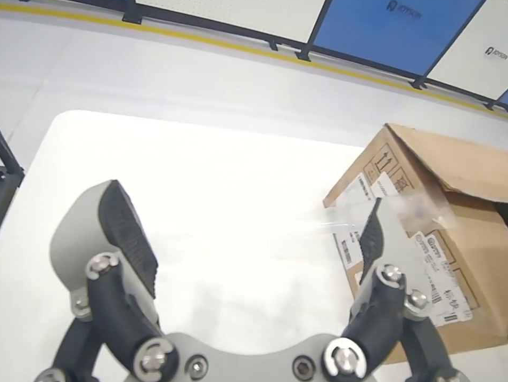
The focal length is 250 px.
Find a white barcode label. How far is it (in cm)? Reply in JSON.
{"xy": [449, 302], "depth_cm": 22.1}
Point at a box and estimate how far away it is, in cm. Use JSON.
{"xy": [506, 238], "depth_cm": 24.7}
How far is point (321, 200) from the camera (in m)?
0.44
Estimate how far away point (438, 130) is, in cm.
235.5
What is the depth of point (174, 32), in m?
2.00
